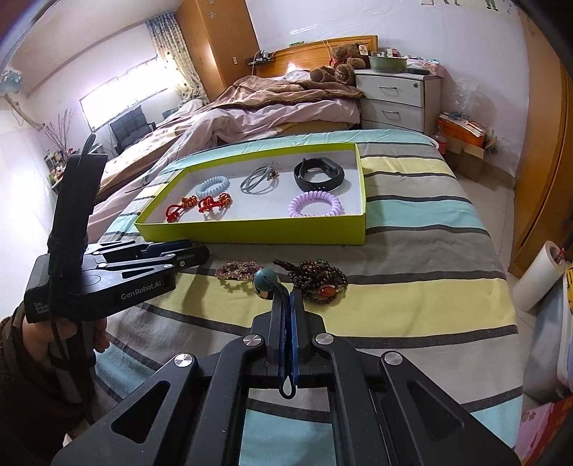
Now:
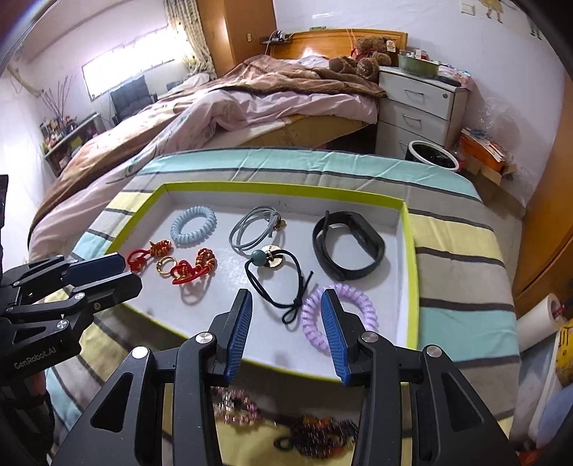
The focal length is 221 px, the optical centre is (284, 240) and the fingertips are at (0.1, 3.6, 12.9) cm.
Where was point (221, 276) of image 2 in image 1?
[236, 206]
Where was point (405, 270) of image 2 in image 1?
[358, 177]
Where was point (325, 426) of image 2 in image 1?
[316, 267]
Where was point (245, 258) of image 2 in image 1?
[252, 194]
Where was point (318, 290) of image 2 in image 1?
[298, 196]
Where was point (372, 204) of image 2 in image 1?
[334, 150]
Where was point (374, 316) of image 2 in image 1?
[339, 205]
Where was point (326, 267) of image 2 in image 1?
[304, 185]
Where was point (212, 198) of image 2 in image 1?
[224, 170]
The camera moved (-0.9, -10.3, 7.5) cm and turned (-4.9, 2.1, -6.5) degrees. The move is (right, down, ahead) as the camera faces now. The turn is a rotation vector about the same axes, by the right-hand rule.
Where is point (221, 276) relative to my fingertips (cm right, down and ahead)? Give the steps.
Same point in image 1: (236, 206)
Lens distortion: small
Corrected for the turn = (236, 206) rotated by (4.9, -2.1, 6.5) degrees = (232, 180)
Parallax in y = 180 - 276 = -96 px
Pixels from centre = 180 - 240 = -60 px
Depth = (focal length × move down - pixels from centre × move ahead) / parallax = (221 × (-10.3) - (-60) × 7.5) / (-96) = (-2276.3 - (-450)) / (-96) = -1826.3 / (-96) = 19.0 cm
Right of the camera ≈ -5.7 cm
Down from the camera ≈ 3.3 cm
From the fingertips = (right, down, depth) - fingertips = (-5.7, 3.3, 19.0) - (0.1, 3.6, 12.9) = (-5.8, -0.3, 6.1) cm
Is that point where the fingertips would close? no
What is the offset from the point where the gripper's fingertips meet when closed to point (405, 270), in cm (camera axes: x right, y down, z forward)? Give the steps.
Same point in image 1: (358, 177)
Lens distortion: too large to triangulate
Estimated depth ≈ 14.6 cm
Right of the camera ≈ 9.0 cm
Down from the camera ≈ 2.2 cm
From the fingertips = (right, down, depth) - fingertips = (9.0, 2.2, 14.6) - (0.1, 3.6, 12.9) = (8.9, -1.4, 1.7) cm
Is that point where the fingertips would close? no
